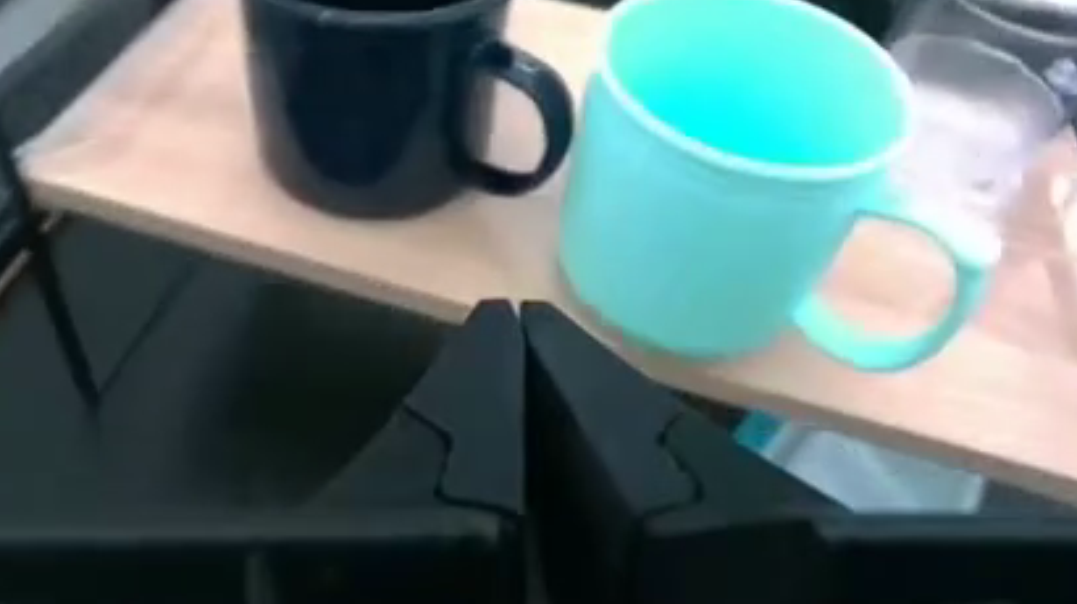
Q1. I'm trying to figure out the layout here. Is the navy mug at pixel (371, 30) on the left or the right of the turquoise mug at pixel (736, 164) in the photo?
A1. left

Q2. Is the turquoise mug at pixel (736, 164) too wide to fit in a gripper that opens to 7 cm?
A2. yes

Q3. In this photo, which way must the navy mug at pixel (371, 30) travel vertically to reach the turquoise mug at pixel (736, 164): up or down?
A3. down

